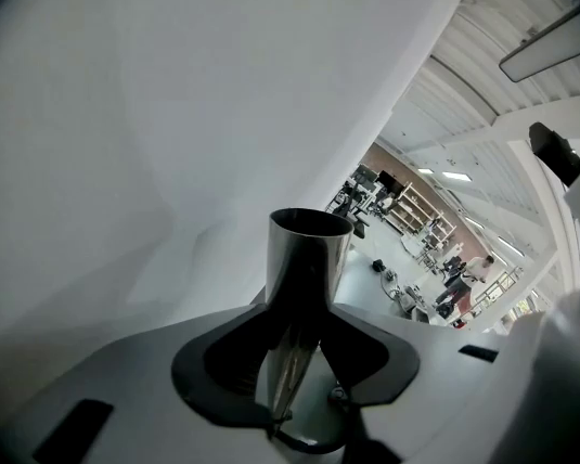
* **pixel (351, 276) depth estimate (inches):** 64
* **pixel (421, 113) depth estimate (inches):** 93
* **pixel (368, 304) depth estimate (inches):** 56
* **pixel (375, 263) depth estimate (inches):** 79
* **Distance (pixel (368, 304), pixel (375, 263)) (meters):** 0.74
